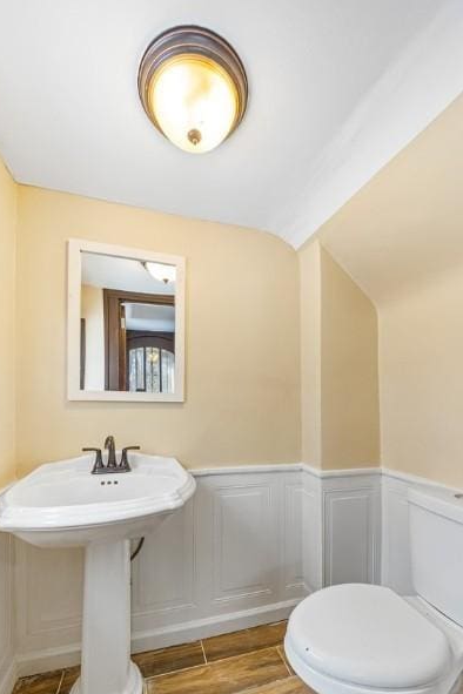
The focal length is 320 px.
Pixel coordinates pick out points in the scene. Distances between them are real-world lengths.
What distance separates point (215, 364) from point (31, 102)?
46.4 inches

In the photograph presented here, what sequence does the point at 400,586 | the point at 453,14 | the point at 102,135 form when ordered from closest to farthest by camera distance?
the point at 453,14, the point at 102,135, the point at 400,586

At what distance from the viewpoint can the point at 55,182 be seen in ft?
4.74

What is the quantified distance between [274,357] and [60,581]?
144 cm

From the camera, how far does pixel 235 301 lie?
1713mm

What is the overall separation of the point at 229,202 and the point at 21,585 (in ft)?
6.30

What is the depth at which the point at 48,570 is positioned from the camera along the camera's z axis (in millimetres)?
1270

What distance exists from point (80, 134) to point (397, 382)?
1706 mm

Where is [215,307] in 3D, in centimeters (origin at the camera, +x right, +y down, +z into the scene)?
(-8, -19, 167)

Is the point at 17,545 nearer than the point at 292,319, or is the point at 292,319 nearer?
the point at 17,545

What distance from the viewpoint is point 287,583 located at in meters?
1.59

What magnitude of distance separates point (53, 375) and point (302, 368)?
1.23 metres

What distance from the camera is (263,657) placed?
131 centimetres

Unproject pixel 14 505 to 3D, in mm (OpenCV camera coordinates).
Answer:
(-673, 496, 930)

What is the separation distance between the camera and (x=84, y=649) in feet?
3.42

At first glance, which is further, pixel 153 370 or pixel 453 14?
pixel 153 370

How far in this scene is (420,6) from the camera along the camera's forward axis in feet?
2.86

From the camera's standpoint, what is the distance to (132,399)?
1.46 metres

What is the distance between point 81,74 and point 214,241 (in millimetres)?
836

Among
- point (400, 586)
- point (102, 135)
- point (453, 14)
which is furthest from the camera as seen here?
point (400, 586)

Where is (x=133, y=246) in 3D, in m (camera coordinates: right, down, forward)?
(-0.47, -0.47, 1.57)

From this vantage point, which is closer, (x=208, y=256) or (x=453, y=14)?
(x=453, y=14)

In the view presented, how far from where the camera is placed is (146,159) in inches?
52.1
